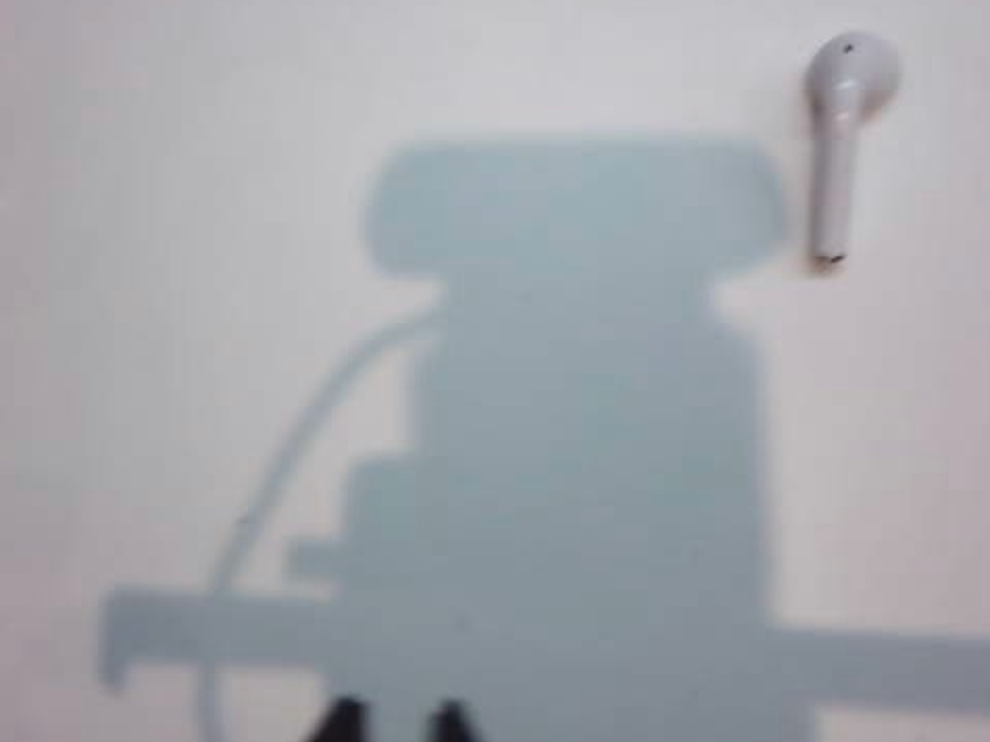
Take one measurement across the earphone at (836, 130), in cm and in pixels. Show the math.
True size ~ 3.8 cm
Opposite edges: (809, 219), (866, 32)
Apparent size = sqrt((866 - 809)**2 + (219 - 32)**2) = 195 px
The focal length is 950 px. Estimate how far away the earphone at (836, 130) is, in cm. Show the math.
Depth = focal length * true size / apparent size = 950 * 3.8 / 195 = 18.5 cm
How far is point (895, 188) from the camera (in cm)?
19.1
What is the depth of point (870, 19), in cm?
19.4
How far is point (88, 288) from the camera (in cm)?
21.2
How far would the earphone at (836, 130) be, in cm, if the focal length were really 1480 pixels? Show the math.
Depth = focal length * true size / apparent size = 1480 * 3.8 / 195 = 28.8 cm
